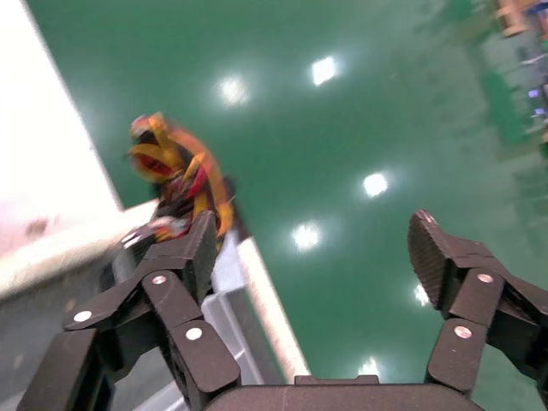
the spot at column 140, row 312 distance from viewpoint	10.1 centimetres
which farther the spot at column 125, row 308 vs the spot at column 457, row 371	The spot at column 125, row 308
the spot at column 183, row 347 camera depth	8.2 centimetres
